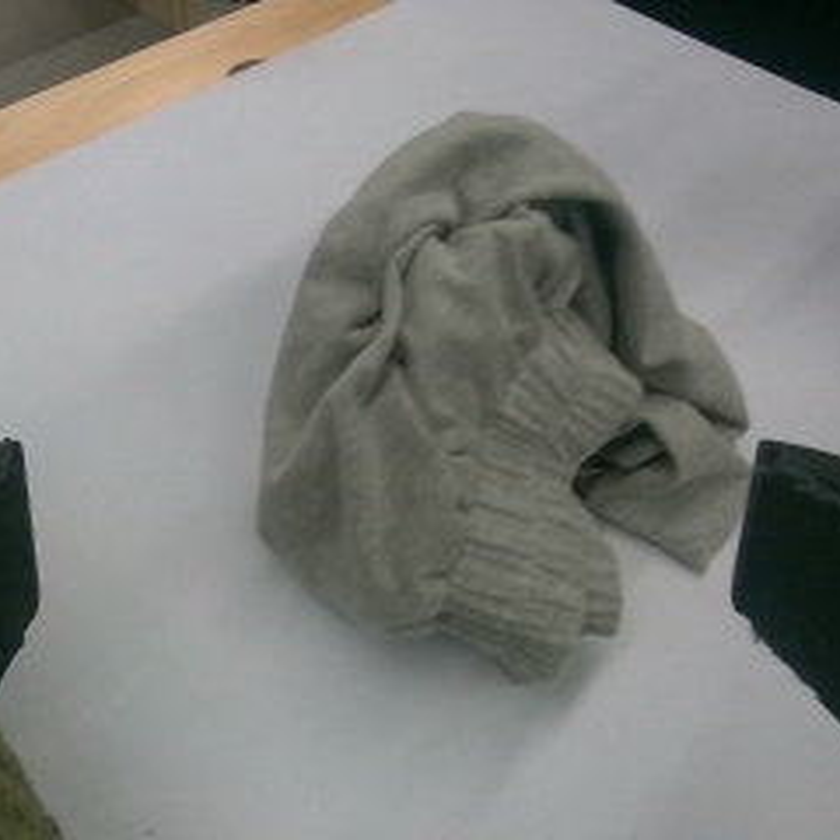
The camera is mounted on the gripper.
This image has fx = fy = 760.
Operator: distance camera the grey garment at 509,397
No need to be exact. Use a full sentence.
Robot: The range from the camera to the grey garment at 509,397 is 0.24 metres.
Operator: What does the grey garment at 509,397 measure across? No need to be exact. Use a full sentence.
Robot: Width-wise, the grey garment at 509,397 comes in at 0.17 metres.
